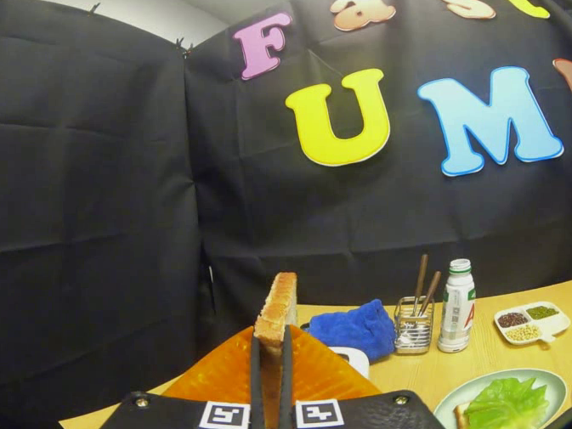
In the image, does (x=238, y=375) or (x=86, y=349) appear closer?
(x=238, y=375)

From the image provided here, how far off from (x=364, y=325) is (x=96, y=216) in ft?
2.491

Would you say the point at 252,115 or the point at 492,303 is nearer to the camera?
the point at 492,303

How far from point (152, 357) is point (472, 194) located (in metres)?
1.103

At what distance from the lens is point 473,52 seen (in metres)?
0.509

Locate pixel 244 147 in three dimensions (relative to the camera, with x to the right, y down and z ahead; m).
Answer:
(-0.137, -0.257, 0.896)

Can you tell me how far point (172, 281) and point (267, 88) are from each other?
822 millimetres

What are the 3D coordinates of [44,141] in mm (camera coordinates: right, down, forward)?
(-656, -236, 519)

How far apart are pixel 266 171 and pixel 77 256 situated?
641 millimetres

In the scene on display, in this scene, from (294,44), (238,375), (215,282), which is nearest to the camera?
(238,375)

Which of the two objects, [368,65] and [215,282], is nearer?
[368,65]

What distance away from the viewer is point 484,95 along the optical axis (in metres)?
0.521

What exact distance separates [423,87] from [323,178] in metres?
0.418

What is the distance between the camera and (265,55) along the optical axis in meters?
0.847

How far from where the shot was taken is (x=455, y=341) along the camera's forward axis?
37.5cm

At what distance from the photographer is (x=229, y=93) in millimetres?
918

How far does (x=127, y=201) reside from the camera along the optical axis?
76.4 centimetres

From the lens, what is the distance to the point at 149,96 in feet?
2.761

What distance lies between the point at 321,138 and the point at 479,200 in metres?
0.475

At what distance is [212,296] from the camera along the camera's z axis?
1.027 metres

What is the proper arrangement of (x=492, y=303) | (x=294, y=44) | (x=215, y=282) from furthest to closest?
(x=215, y=282)
(x=294, y=44)
(x=492, y=303)

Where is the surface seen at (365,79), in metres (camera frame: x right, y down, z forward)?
(0.234, -0.446, 0.692)

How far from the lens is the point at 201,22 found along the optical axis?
4.350ft
